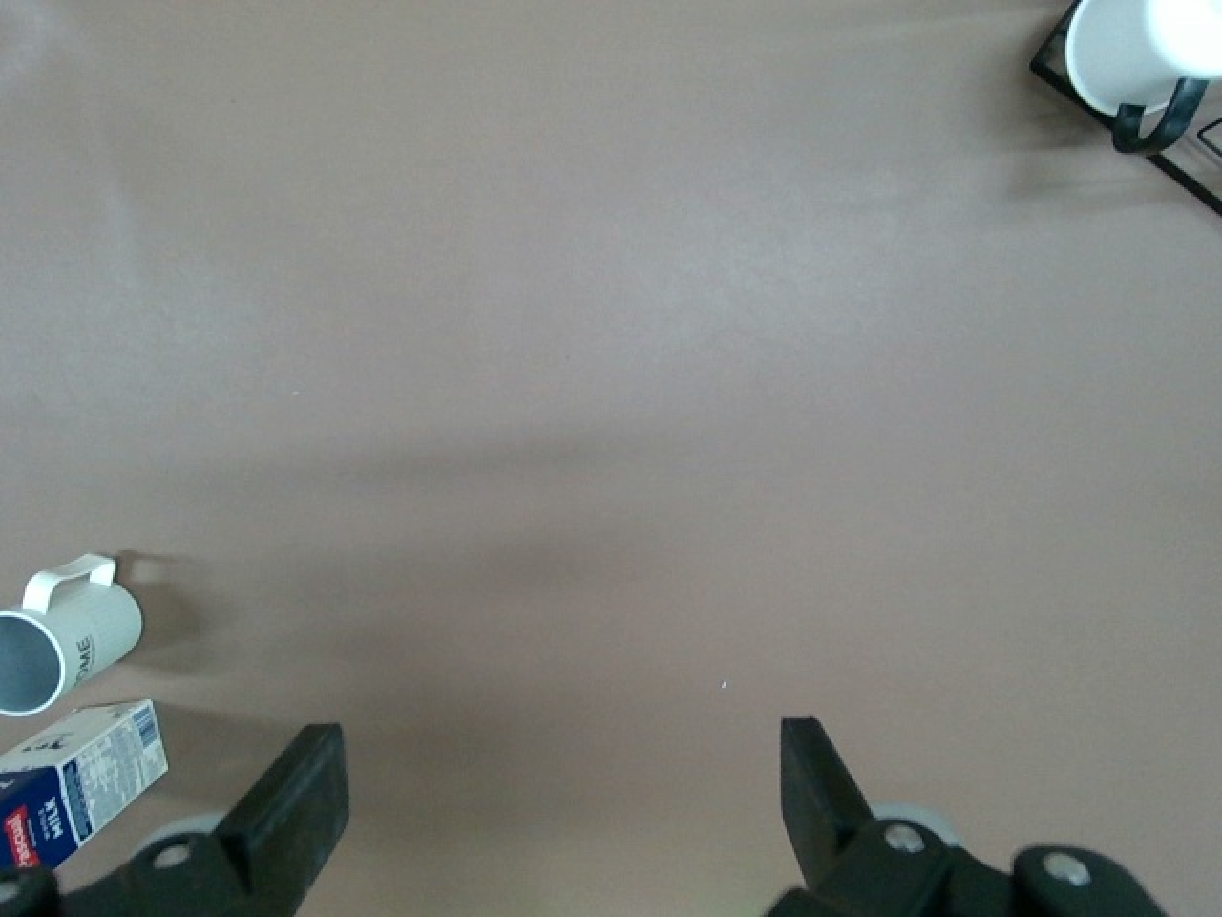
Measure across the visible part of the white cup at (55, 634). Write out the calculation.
Actual span: about 8.1 cm
Opposite edges: (26, 590), (86, 679)
Apparent span = sqrt((86 - 26)^2 + (679 - 590)^2) = 107 px
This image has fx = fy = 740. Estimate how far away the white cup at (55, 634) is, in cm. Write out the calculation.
Distance from the camera = focal length * actual span / apparent span = 740 * 8.1 / 107 = 56.0 cm
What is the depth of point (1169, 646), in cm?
61.7
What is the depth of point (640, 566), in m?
0.621
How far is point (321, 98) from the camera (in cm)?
57.0
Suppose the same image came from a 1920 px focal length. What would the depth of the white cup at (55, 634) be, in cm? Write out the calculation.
Distance from the camera = focal length * actual span / apparent span = 1920 * 8.1 / 107 = 145.3 cm
